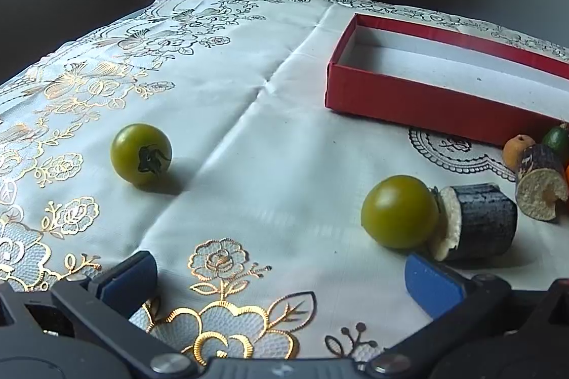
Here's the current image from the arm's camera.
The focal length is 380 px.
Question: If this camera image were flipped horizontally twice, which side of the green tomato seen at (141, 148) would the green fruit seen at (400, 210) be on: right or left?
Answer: right

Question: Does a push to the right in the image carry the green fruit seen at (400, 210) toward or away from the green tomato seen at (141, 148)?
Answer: away from

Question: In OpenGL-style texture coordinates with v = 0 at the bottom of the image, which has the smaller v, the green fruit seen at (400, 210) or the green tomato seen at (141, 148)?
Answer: the green fruit

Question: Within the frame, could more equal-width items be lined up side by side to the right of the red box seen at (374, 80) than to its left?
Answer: no

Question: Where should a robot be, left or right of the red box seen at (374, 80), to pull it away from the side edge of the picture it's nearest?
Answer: left

